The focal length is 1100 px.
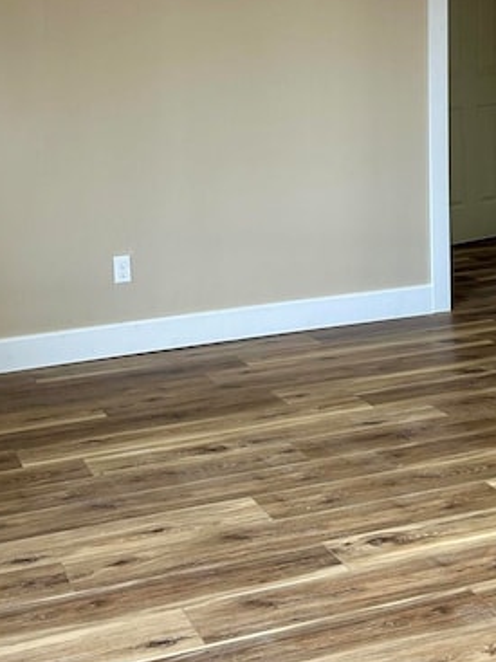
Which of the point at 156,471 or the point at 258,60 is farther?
the point at 258,60

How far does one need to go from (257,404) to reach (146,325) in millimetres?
906

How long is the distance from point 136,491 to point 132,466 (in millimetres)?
215

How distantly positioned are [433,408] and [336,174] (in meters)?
1.45

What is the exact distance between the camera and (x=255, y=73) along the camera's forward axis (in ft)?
16.0

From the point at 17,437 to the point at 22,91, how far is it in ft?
4.86

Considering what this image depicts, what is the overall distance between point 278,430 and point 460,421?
0.65m

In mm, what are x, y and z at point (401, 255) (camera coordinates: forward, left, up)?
(5370, -750, 374)

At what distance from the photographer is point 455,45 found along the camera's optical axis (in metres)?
6.71

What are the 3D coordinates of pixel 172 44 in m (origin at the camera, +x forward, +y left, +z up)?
(4.70, 0.33, 1.26)

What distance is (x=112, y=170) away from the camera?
186 inches

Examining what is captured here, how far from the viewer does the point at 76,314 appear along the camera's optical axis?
483cm

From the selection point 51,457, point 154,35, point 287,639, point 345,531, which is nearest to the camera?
point 287,639

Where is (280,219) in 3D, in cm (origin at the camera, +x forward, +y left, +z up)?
(507, -15, 52)

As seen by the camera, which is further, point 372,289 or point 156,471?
point 372,289

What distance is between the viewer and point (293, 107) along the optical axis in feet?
16.3

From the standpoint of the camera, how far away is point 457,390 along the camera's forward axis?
431 cm

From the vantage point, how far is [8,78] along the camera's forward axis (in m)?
4.49

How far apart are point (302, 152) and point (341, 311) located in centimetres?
79

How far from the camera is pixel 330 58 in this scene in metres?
4.98

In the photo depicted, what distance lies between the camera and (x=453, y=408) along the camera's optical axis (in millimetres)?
4119

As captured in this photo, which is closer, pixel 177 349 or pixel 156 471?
pixel 156 471

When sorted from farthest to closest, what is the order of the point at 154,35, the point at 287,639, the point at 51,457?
the point at 154,35, the point at 51,457, the point at 287,639
